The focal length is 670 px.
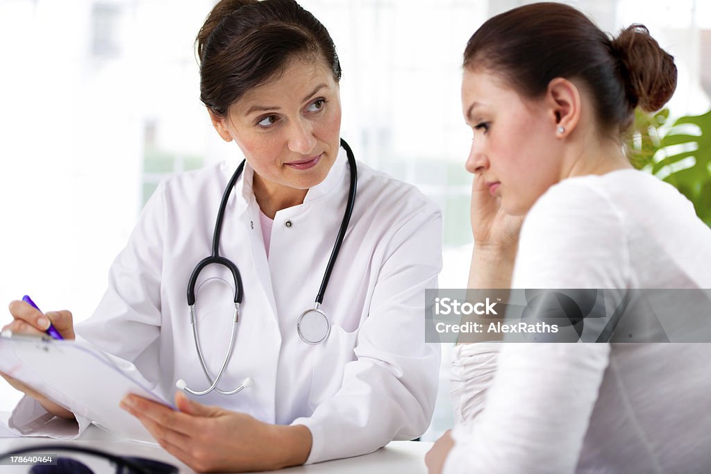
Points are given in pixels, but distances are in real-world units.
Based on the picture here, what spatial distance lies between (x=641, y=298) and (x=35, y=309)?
3.15 feet

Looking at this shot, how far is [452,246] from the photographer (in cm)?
292

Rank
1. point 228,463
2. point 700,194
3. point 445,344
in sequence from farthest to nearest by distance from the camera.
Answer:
point 445,344, point 700,194, point 228,463

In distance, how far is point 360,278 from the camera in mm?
1383

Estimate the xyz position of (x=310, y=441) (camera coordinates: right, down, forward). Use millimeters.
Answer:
(-71, 319, 1054)

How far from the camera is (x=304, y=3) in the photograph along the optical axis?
2924mm

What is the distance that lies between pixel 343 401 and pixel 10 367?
1.86 ft

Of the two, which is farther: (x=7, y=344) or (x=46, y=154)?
(x=46, y=154)

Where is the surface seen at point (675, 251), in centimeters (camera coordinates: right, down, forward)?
(35, 2, 73)

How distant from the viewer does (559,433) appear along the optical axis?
678 mm

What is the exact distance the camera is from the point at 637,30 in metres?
0.90

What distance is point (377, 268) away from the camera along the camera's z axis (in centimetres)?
137

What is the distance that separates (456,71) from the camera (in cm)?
287

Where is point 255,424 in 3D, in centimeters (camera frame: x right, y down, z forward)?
(-15, 28, 99)

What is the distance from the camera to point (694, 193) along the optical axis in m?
2.04

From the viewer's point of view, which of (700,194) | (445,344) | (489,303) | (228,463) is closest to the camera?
(228,463)

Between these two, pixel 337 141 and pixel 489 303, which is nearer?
pixel 489 303

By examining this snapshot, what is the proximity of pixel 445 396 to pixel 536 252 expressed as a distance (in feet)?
7.80

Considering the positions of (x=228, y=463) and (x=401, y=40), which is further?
(x=401, y=40)

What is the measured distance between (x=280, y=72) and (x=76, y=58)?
2.07m

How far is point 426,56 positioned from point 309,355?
187cm

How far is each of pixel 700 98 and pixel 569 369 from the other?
2497 millimetres

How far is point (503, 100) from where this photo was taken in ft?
2.69
